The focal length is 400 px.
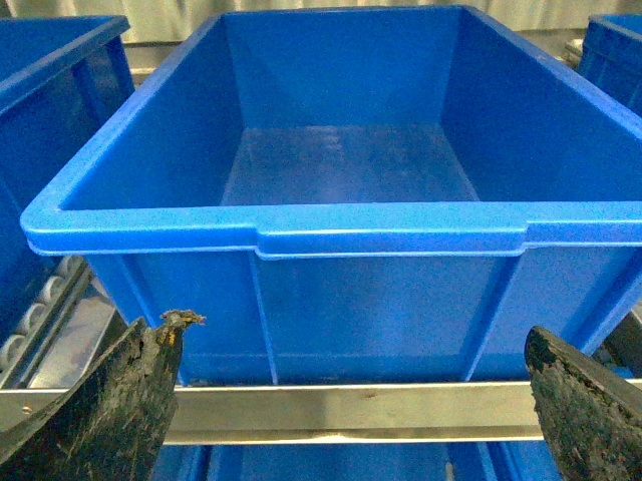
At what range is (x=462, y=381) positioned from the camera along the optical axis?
27.1cm

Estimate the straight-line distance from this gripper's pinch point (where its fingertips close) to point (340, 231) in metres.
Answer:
0.074

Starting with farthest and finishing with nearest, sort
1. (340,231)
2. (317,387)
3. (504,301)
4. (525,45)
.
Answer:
(525,45), (317,387), (504,301), (340,231)

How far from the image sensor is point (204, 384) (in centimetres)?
28.7

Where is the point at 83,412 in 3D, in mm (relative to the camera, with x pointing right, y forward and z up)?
(-42, 70, -30)

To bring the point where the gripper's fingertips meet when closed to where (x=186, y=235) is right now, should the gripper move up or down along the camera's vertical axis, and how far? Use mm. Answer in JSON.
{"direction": "up", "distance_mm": 26}

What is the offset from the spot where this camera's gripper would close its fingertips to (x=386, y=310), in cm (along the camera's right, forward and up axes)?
(3.0, 12.5, -1.5)

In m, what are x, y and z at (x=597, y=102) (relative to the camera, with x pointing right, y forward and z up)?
(0.191, 0.272, 0.098)

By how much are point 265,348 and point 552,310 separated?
0.570 feet

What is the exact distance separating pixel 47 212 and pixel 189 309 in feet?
0.278

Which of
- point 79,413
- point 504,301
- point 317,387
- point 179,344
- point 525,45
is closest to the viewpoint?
point 79,413

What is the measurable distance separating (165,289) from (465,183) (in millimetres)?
411

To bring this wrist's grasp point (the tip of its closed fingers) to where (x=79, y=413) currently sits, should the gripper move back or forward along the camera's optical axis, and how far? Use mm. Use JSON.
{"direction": "back", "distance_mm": 30}

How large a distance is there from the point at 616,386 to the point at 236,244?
144 millimetres

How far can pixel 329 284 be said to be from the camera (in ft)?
0.686

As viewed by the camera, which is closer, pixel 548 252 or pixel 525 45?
pixel 548 252

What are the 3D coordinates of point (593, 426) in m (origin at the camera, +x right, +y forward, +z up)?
(0.053, 0.077, -0.035)

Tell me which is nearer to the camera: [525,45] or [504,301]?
[504,301]

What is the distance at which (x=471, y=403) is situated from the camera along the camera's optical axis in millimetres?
276

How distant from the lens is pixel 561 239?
0.586 feet

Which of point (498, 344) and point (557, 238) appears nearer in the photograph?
point (557, 238)

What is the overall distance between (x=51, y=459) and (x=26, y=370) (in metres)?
0.326

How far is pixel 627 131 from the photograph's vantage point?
242 millimetres

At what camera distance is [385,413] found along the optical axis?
0.940ft

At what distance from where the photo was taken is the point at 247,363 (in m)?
0.269

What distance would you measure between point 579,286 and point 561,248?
37mm

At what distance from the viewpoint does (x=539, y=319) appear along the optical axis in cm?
23.6
